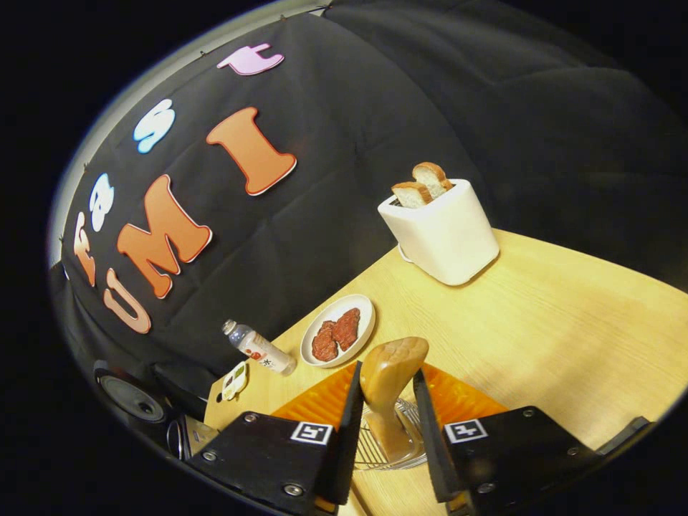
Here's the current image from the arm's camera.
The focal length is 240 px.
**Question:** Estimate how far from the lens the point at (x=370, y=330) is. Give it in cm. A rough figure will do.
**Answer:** 38 cm

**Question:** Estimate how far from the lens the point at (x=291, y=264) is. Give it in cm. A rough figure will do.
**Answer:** 65 cm

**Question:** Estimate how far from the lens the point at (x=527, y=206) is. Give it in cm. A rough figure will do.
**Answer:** 51 cm

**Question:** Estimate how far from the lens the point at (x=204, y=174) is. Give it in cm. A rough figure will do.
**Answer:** 54 cm

